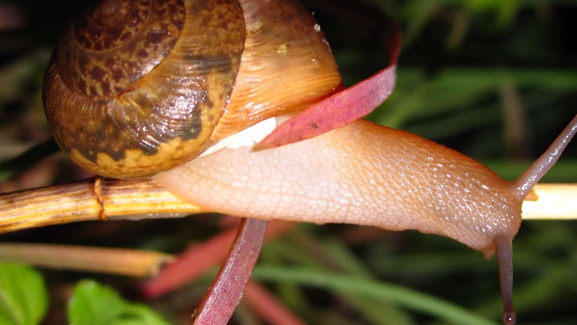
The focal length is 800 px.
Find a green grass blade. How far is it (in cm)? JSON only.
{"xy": [460, 321], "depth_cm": 8.3}
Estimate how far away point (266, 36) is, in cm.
6.9
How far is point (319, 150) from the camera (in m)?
0.073
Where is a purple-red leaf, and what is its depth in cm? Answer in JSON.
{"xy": [219, 301], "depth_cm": 6.8}
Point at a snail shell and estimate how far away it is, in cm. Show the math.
Pixel: (180, 66)
Edges: (45, 110), (314, 22)
Span in pixels = sqrt((314 - 45)^2 + (110 - 22)^2) = 283 px
Real span: about 2.4 cm
Depth = focal length * real span / span in pixels = 800 * 2.4 / 283 = 6.8 cm
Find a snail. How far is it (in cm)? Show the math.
Pixel: (233, 94)
Edges: (64, 38), (517, 219)
Span in pixels = sqrt((517 - 64)^2 + (219 - 38)^2) = 488 px
Real span: about 4.2 cm
Depth = focal length * real span / span in pixels = 800 * 4.2 / 488 = 6.9 cm
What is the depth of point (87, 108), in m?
0.066
